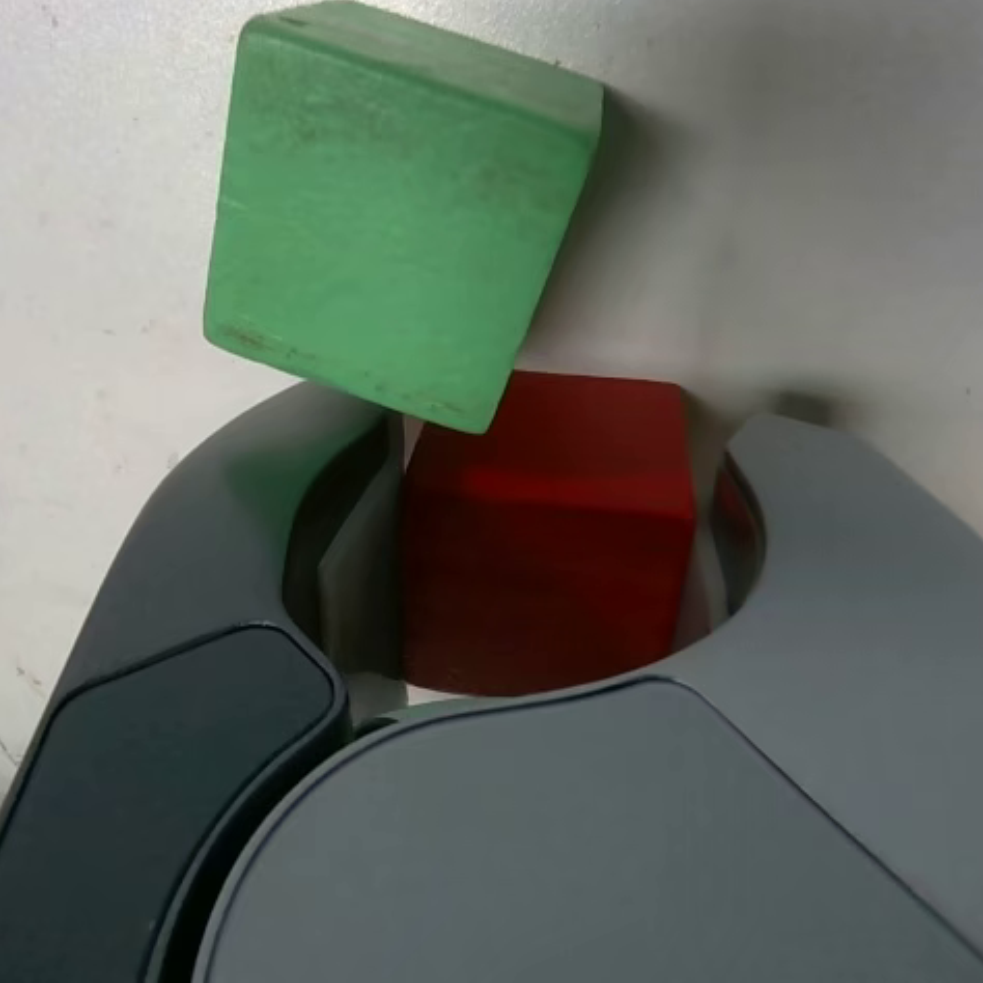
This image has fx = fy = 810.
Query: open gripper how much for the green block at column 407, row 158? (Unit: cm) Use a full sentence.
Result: The estimated width of the green block at column 407, row 158 is 3.8 centimetres.
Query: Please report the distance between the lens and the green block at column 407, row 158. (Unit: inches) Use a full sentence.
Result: From where the picture was taken, the green block at column 407, row 158 is about 3.4 inches away.
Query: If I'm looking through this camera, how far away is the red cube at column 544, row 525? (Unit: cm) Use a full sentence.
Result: The distance from the camera to the red cube at column 544, row 525 is 10.9 centimetres.
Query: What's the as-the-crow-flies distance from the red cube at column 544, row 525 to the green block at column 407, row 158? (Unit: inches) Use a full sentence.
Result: Between the red cube at column 544, row 525 and the green block at column 407, row 158, the distance is 2.0 inches.
